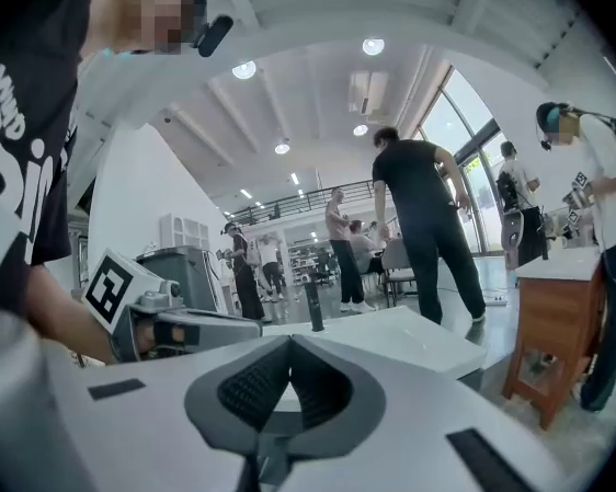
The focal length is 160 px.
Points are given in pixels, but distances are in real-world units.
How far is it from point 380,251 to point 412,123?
456.7cm

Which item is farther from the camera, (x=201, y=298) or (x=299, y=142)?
(x=299, y=142)

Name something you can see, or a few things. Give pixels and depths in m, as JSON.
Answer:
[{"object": "sink", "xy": [406, 334], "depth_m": 0.387}]

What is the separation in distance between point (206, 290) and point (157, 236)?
164.4 centimetres

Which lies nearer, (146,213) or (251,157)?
(146,213)

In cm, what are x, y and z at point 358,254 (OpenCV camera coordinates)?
(80.8, 13.4, 257.7)

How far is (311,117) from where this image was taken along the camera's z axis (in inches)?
176.07

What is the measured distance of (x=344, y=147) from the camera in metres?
5.446

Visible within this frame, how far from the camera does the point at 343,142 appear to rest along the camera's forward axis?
17.631 feet

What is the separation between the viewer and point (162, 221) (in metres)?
2.085

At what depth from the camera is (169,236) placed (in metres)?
2.067

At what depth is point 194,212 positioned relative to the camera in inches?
115.75

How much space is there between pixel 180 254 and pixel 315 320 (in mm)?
1191

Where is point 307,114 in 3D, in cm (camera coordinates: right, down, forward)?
(4.2, -400.2, 434.2)

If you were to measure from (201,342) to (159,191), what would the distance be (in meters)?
3.217

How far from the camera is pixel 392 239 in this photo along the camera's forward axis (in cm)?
144.4

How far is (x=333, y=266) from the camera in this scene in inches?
187.49

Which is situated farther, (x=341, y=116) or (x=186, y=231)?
(x=341, y=116)
